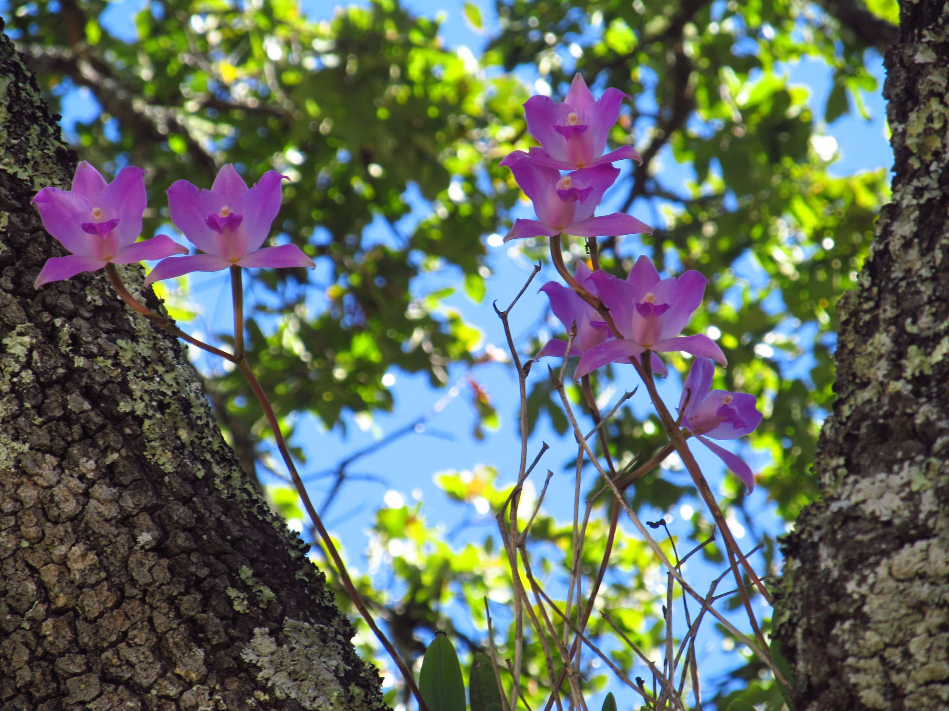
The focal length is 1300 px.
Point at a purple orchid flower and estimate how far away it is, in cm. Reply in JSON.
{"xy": [227, 226], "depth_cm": 34.4}
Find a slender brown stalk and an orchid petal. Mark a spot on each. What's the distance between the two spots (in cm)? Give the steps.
Slender brown stalk: at (237, 310), depth: about 34.5 cm
Orchid petal: at (185, 266), depth: about 34.3 cm
Gap across the image: about 1.8 cm
Depth gap = 34.5 - 34.3 = 0.2 cm
Straight-line distance = sqrt(gap across the image^2 + depth gap^2) = sqrt(1.8^2 + 0.2^2) = 1.8 cm
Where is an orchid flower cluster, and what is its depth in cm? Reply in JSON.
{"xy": [618, 299], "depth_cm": 34.2}
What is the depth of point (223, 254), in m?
0.349
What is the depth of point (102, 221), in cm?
33.7
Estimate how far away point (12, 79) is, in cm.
42.0
